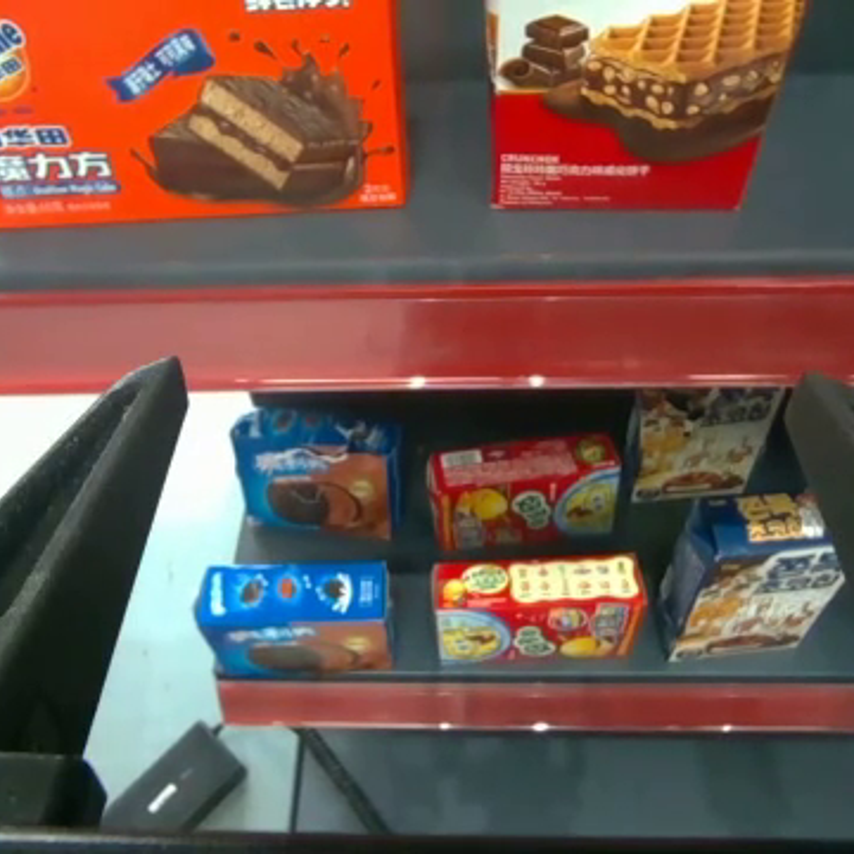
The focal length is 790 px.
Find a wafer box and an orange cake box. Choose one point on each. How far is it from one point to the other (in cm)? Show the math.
Wafer box: pixel (639, 81), depth ~ 26.1 cm
Orange cake box: pixel (117, 110), depth ~ 27.3 cm
Offset in the image plane ~ 17.7 cm
Depth offset = 27.3 - 26.1 = 1.2 cm
Total distance = sqrt(offset in the image plane**2 + depth offset**2) = sqrt(17.7**2 + 1.2**2) = 17.7 cm
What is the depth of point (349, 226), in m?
0.299
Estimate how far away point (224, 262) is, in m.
0.290
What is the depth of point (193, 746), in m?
1.015
